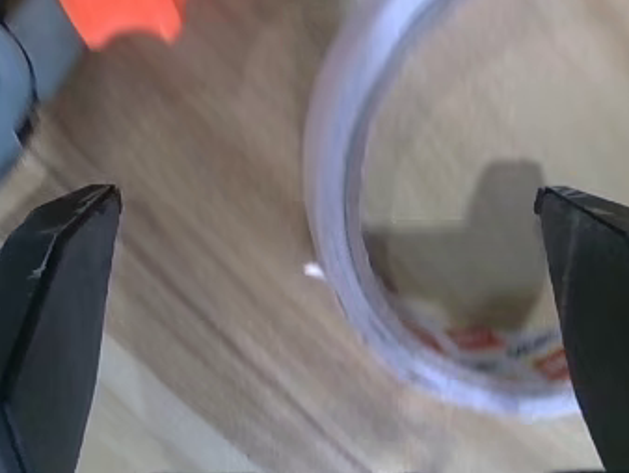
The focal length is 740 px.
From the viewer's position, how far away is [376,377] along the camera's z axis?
0.14 meters

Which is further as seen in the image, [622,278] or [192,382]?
[192,382]

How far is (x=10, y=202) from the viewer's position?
4.91 inches

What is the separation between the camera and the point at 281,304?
0.14 m

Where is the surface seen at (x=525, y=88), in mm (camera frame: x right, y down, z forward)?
(36, -25, 125)

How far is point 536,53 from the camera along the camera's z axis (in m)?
0.12

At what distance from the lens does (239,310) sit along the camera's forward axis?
0.447 ft

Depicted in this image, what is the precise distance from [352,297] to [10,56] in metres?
0.07

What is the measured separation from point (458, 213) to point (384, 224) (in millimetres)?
14

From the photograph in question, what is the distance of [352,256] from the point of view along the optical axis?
13.1 centimetres

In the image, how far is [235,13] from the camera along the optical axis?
11.9cm

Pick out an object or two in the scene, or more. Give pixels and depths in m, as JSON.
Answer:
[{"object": "cream-white tape roll", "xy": [575, 162], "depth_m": 0.132}]

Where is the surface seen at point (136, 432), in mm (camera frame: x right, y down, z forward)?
(-34, 37, 143)

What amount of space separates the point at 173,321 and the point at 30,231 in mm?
41

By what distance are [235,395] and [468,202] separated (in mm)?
56

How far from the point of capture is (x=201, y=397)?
14.1 cm

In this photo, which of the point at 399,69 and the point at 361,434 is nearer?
the point at 399,69
